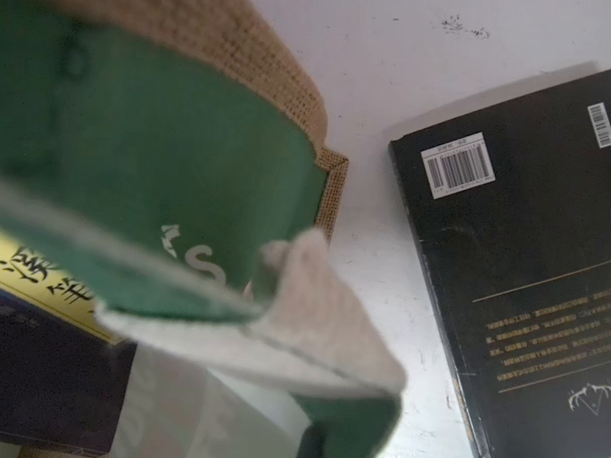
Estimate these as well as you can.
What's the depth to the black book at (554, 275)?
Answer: 201 mm
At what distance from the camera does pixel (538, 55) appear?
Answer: 231 mm
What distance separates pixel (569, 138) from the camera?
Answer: 207 mm
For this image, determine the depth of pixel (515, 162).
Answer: 208 mm
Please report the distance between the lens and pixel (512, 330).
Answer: 201 mm
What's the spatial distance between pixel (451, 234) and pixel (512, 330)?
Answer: 65 mm
